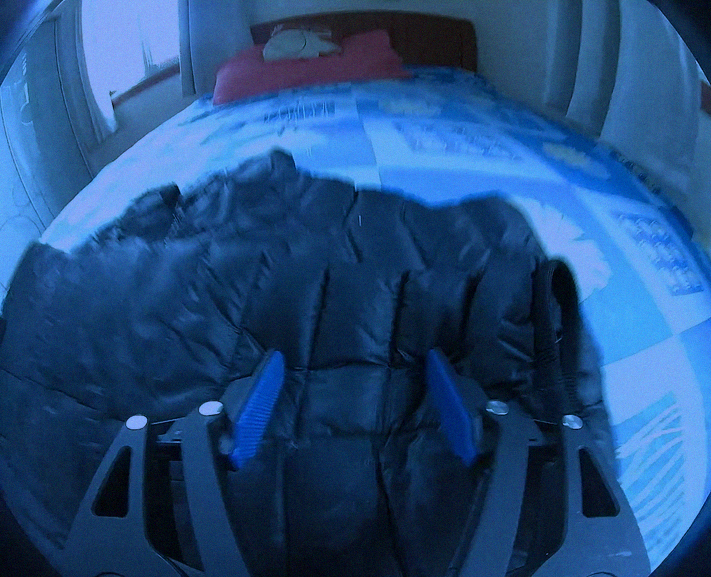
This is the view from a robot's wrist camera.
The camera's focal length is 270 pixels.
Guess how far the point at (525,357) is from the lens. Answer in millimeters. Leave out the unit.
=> 96
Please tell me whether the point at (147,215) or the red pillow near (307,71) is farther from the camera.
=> red pillow near (307,71)
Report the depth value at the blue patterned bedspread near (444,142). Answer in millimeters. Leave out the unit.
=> 312
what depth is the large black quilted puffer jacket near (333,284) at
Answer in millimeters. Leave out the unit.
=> 136
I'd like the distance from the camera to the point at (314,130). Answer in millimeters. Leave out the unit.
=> 371
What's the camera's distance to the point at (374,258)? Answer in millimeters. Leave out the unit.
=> 147
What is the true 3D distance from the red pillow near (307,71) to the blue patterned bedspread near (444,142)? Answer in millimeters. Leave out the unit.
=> 845
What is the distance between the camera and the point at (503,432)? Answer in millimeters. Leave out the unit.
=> 57
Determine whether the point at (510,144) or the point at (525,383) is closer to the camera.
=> point at (525,383)
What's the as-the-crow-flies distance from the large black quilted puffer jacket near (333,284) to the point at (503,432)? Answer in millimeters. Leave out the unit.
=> 102
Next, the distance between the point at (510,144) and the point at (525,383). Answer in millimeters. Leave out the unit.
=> 385
